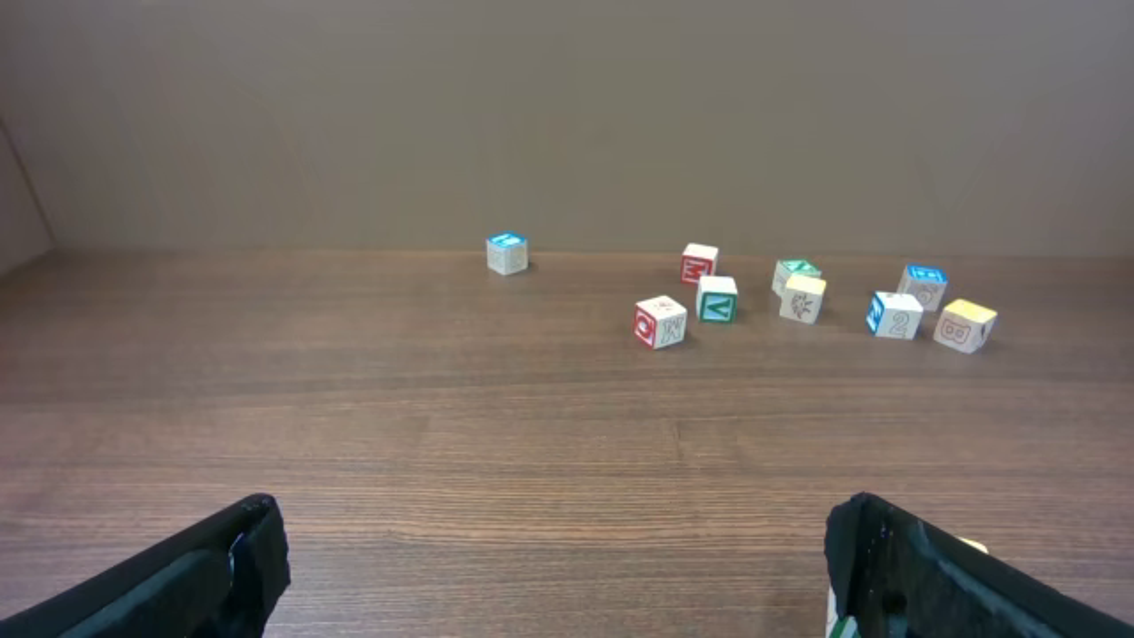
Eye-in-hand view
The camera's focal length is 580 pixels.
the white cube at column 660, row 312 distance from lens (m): 0.450
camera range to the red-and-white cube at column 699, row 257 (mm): 546
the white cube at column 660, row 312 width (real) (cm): 3.9
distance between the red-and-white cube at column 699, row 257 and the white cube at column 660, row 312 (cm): 12.1
